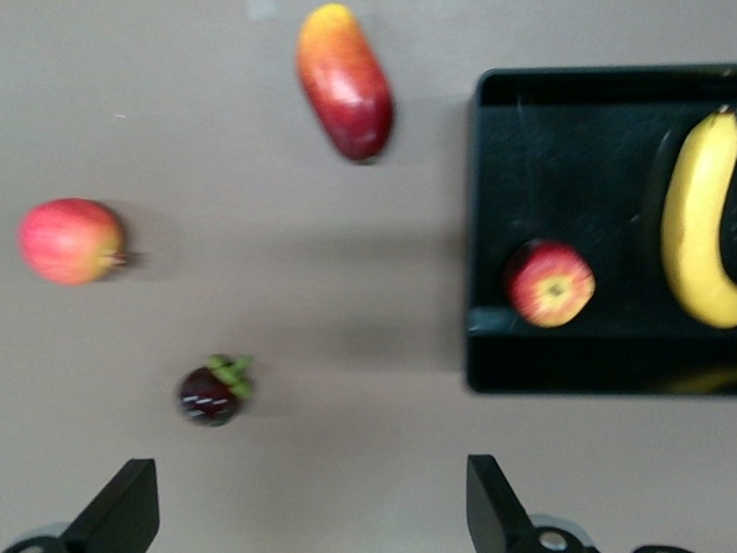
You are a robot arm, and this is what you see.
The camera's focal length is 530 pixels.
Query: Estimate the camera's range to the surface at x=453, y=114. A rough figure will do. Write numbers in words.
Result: Four hundred fifty-two millimetres.
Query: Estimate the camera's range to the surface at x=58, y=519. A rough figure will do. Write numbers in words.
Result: Five hundred ninety-six millimetres.
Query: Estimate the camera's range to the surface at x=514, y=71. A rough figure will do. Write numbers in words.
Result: Three hundred forty-seven millimetres.
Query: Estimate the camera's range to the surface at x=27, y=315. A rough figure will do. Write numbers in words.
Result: Five hundred twenty-two millimetres.
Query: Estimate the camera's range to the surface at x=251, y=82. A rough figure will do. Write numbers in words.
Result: Four hundred forty-nine millimetres.
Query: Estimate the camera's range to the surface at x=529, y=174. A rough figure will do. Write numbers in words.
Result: Four hundred sixty-three millimetres.
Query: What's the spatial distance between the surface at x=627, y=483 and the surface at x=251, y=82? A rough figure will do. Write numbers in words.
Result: Five hundred thirty-nine millimetres.
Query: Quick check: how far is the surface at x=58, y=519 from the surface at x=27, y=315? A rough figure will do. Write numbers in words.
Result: Two hundred fifty-five millimetres.
